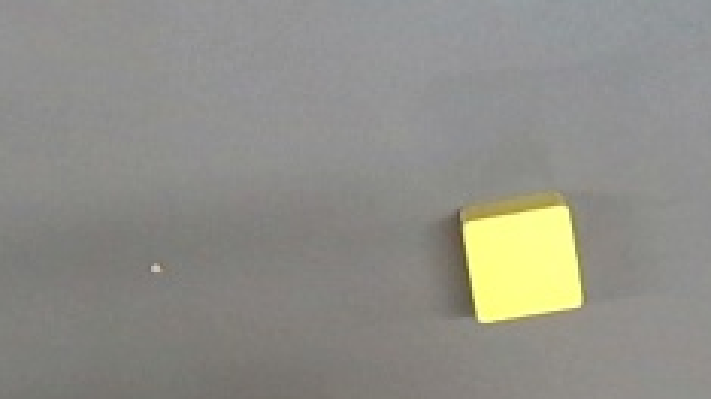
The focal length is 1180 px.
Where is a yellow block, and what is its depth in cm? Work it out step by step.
Position in the image: (521, 261)
Opposite edges: (511, 199), (531, 318)
Size in pixels = sqrt((531 - 511)**2 + (318 - 199)**2) = 121 px
True size ~ 5.7 cm
Depth = focal length * true size / size in pixels = 1180 * 5.7 / 121 = 55.6 cm
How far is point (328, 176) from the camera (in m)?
0.584
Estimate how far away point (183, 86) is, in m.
0.578
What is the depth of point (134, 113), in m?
0.581
